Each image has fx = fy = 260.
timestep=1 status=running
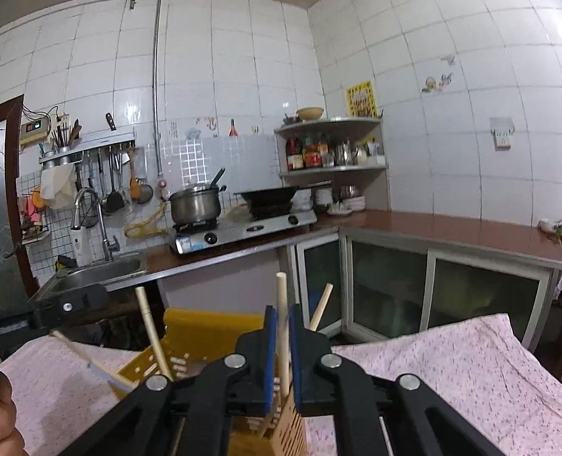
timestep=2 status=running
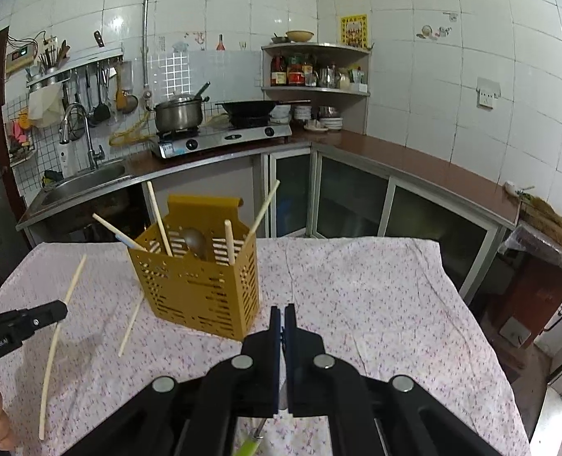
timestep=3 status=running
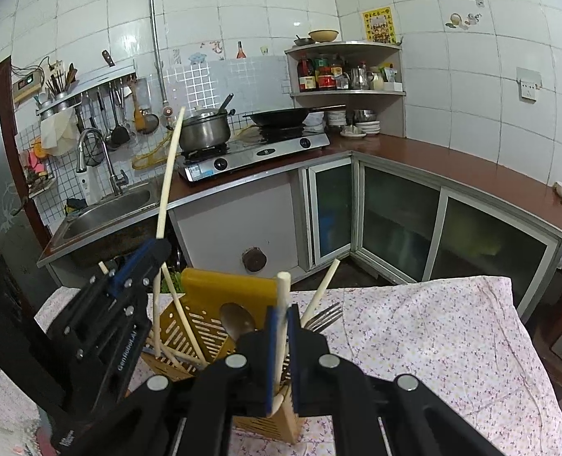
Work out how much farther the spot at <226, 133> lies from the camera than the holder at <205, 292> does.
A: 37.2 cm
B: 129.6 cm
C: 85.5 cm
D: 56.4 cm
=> C
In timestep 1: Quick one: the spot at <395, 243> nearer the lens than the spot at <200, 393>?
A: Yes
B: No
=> B
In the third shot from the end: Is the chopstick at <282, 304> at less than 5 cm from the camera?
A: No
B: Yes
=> A
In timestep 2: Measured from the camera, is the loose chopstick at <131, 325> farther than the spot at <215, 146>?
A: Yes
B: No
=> B
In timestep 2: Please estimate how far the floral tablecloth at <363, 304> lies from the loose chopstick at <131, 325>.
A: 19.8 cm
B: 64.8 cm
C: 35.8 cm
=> C
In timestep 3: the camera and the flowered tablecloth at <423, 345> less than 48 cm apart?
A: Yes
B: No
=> A
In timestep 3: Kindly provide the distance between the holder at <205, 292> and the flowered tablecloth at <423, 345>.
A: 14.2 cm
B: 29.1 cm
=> B
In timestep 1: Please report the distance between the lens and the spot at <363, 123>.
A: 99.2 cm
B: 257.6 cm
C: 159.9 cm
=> C
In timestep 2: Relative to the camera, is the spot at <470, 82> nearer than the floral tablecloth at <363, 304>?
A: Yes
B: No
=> B
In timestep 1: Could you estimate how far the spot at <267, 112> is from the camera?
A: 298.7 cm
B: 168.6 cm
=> B
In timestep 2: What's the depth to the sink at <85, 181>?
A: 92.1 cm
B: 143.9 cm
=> A
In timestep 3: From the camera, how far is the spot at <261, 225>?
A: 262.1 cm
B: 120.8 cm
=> B
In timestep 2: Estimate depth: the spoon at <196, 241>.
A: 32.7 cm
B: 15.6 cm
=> A
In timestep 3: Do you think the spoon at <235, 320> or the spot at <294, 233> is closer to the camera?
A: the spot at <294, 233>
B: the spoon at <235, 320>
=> B
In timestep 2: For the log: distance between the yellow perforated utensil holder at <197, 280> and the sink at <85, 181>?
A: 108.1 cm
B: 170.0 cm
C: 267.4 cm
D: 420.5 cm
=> A
